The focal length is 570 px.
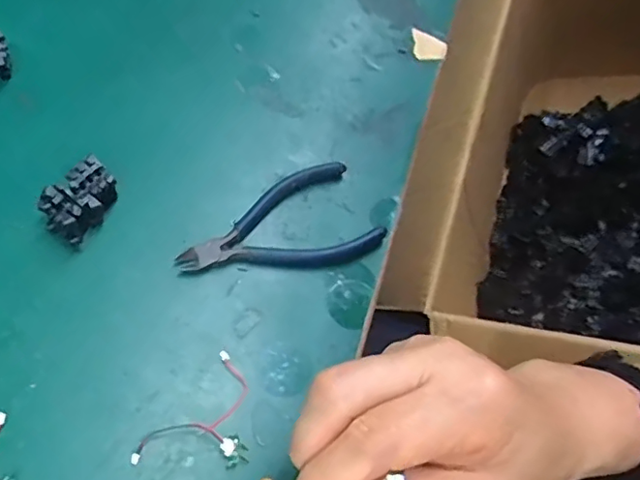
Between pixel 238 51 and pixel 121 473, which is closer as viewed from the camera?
pixel 121 473

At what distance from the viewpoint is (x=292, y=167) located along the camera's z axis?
35.4 cm

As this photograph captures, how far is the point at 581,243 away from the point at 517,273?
0.126 m

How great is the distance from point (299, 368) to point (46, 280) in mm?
143

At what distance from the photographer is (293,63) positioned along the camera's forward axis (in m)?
0.402

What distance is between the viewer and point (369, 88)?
0.402 m

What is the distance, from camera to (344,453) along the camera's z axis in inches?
7.43

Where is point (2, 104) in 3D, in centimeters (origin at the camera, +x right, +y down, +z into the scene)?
(-19.9, -8.5, 33.8)

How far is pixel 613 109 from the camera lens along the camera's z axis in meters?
1.050

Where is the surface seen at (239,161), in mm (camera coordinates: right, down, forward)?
(-51, -49, 351)

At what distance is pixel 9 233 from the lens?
0.963ft

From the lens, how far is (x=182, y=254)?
31.0cm

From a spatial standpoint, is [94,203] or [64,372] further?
[94,203]

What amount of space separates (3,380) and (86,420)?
0.046m

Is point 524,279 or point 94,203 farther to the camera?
point 524,279

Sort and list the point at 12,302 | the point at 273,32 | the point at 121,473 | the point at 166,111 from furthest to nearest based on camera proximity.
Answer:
the point at 273,32, the point at 166,111, the point at 12,302, the point at 121,473

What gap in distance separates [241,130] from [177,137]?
4.1 centimetres

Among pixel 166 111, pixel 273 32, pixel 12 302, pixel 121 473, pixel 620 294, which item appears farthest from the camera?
pixel 620 294

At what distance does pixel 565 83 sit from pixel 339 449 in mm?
1149

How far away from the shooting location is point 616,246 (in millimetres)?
968

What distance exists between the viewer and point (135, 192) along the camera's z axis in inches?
12.81

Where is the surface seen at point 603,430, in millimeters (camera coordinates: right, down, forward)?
(123, 84, 259)

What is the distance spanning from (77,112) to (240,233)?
132 millimetres
